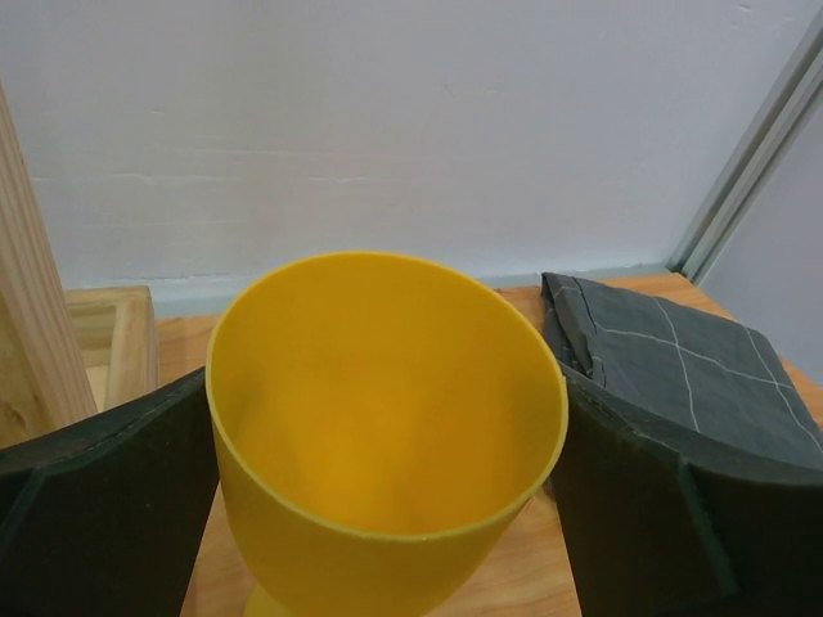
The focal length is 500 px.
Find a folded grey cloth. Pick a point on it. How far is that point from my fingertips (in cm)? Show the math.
Where the fingertips would meet: at (386, 371), depth ≈ 14.9 cm
Folded grey cloth: at (669, 360), depth ≈ 34.8 cm
Ahead = object depth - fingertip depth = 34.8 - 14.9 = 19.9 cm
Right of the fingertips ≈ 19.0 cm
Down from the fingertips ≈ 1.9 cm
Distance = √(ahead² + right² + down²) = √(19.9² + 19.0² + 1.9²) = 27.6 cm
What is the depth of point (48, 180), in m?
0.296
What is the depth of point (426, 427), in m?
0.158
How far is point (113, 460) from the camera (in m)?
0.086
